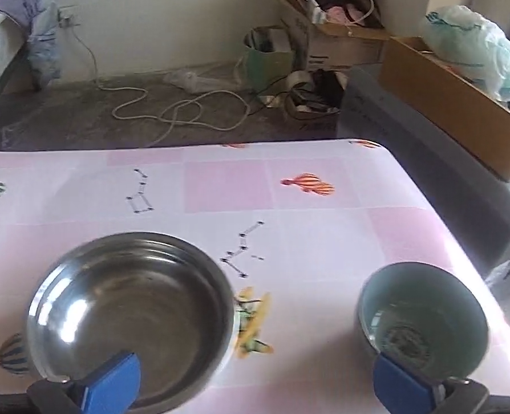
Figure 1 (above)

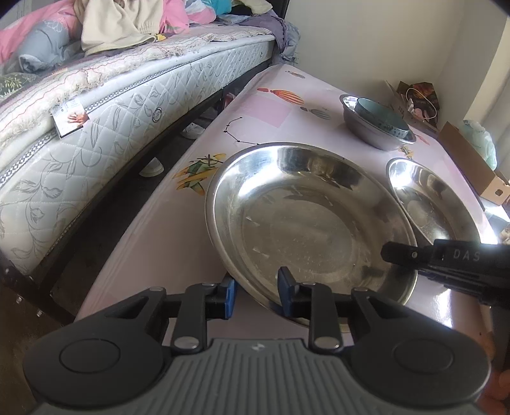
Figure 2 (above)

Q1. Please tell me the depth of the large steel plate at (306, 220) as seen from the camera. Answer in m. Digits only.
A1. 0.206

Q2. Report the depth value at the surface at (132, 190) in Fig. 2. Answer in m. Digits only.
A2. 0.791

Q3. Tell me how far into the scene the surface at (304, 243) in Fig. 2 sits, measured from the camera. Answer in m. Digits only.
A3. 0.192

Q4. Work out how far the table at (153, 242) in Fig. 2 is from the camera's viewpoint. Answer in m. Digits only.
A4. 0.180

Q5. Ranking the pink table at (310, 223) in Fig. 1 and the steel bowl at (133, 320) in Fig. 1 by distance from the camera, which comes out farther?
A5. pink table

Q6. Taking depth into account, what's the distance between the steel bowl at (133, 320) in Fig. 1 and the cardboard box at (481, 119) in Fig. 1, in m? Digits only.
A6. 0.685

